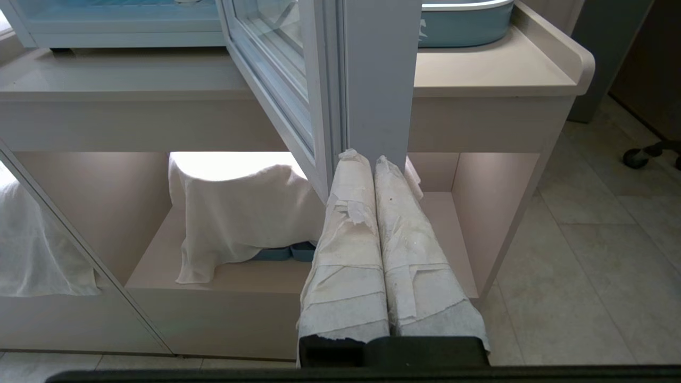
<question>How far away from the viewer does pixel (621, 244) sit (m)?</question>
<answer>1.323</answer>
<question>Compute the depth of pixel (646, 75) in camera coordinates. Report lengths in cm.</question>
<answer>189.3</answer>
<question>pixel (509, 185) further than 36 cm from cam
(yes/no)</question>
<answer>Yes</answer>
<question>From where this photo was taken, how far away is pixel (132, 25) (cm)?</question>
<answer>50.6</answer>
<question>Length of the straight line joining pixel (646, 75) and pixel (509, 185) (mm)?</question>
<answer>1993</answer>
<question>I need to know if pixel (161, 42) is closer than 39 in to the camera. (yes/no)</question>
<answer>Yes</answer>
